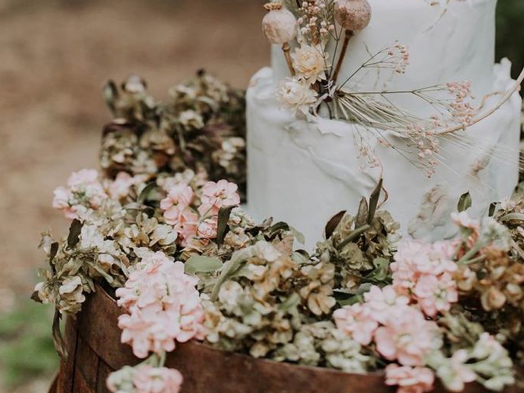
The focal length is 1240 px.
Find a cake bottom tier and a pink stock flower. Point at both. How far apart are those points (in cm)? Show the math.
Cake bottom tier: pixel (343, 176), depth ≈ 120.8 cm
Pink stock flower: pixel (159, 306), depth ≈ 107.2 cm
Gap in the image plane ≈ 19.5 cm
Depth gap = 120.8 - 107.2 = 13.6 cm
Distance = √(gap in the image plane² + depth gap²) = √(19.5² + 13.6²) = 23.8 cm
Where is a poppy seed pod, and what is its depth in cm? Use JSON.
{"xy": [353, 9], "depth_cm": 116.0}
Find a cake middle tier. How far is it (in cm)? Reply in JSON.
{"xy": [427, 44], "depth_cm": 120.2}
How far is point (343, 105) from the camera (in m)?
1.221
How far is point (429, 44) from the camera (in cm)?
120.3
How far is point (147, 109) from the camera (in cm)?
146.2
